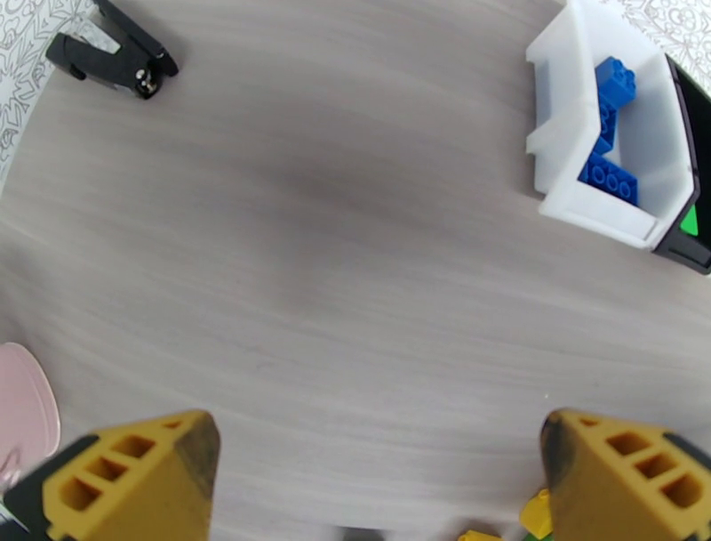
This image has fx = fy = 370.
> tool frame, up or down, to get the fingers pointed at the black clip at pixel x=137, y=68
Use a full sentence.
In the end effector's frame, the vertical direction toward the black clip at pixel x=137, y=68 is up.
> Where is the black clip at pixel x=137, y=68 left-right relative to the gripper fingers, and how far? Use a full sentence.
Relative to the jaws, the side-to-side position of the black clip at pixel x=137, y=68 is 15.7 cm left.
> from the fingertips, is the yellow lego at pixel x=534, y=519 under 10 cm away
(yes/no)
No.
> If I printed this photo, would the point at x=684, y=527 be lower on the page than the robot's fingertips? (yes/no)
Yes.
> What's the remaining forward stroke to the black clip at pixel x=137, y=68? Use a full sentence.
The approach depth from the fingertips to the black clip at pixel x=137, y=68 is about 15.8 cm.
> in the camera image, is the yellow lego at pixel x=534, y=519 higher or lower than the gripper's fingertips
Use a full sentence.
The yellow lego at pixel x=534, y=519 is lower in the camera image.
